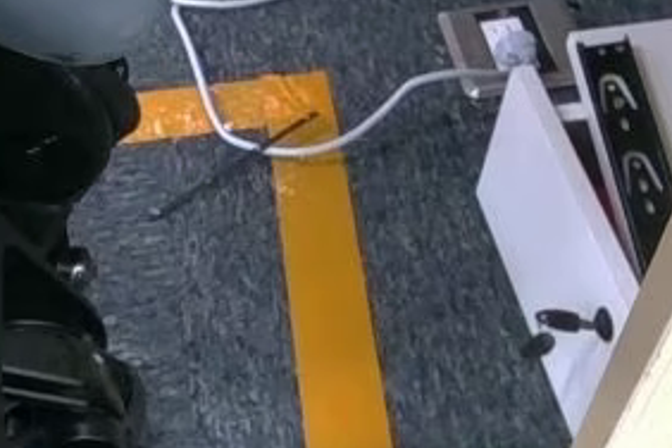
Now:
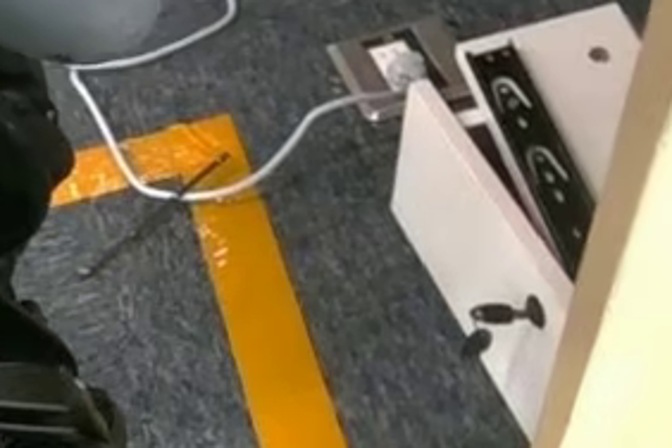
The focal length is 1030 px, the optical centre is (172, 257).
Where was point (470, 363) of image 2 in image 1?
[530, 363]
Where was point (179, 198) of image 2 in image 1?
[262, 151]
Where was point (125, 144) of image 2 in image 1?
[215, 87]
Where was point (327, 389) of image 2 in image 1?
[380, 368]
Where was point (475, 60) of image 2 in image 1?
[586, 52]
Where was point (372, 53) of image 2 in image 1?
[484, 27]
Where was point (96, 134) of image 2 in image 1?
[188, 74]
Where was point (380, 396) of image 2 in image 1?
[432, 383]
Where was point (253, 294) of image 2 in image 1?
[320, 260]
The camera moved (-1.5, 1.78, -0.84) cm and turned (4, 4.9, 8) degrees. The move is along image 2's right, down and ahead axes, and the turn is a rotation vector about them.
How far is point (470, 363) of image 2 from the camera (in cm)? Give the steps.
Same point in image 1: (530, 363)
Lens distortion: small
Without the rotation = (530, 363) rotated by (-4, -4.9, -8) degrees = (452, 388)
Parallax in y = 388 − 363 = 25 px
Pixels from centre = 388 − 257 = 131 px
Depth = (focal length × move down − pixels from centre × move ahead) ÷ parallax = (1030 × 1.78 − 131 × (-0.84)) ÷ 25 = (1833.4 − (-110.04)) ÷ 25 = 1943.44 ÷ 25 = 77.7 cm
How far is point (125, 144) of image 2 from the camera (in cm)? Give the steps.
Same point in image 1: (215, 87)
Lens distortion: small
Without the rotation = (215, 87) rotated by (-4, -4.9, -8) degrees = (108, 162)
Parallax in y = 162 − 144 = 18 px
Pixels from centre = 162 − 257 = -95 px
Depth = (focal length × move down − pixels from centre × move ahead) ÷ parallax = (1030 × 1.78 − (-95) × (-0.84)) ÷ 18 = (1833.4 − 79.8) ÷ 18 = 1753.6 ÷ 18 = 97.4 cm
